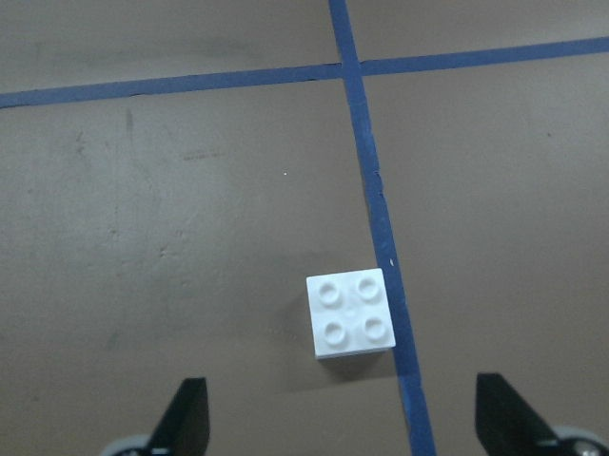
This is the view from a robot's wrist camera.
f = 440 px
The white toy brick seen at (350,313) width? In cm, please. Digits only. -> 3.1
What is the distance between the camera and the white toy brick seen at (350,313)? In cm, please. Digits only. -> 17.7
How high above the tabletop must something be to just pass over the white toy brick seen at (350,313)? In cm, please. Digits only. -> 2.2
